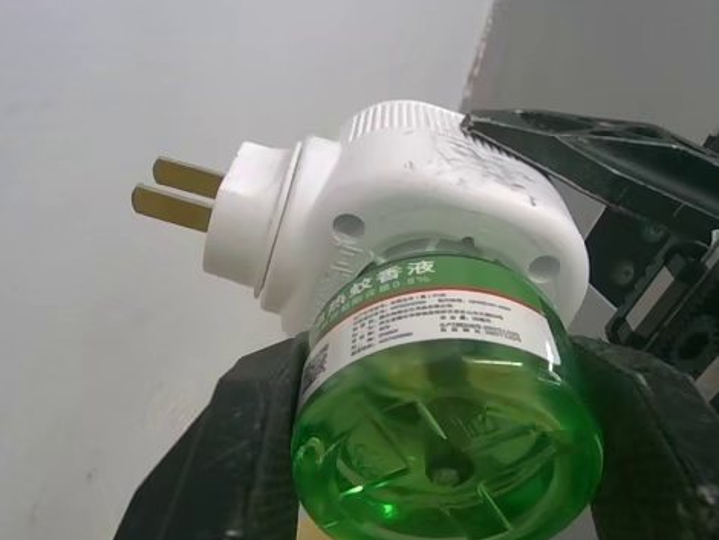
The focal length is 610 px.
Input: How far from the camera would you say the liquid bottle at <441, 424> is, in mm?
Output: Looks like 74 millimetres.
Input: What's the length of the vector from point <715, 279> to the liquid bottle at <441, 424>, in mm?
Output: Just about 74 millimetres.
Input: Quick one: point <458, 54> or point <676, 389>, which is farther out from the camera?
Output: Looks like point <458, 54>.
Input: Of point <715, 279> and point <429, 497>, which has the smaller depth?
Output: Closer: point <429, 497>
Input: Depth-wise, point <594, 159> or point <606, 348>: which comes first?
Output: It's point <606, 348>.
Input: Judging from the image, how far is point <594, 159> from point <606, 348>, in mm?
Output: Straight line: 38 millimetres.
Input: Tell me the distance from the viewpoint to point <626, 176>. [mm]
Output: Close to 103 millimetres.
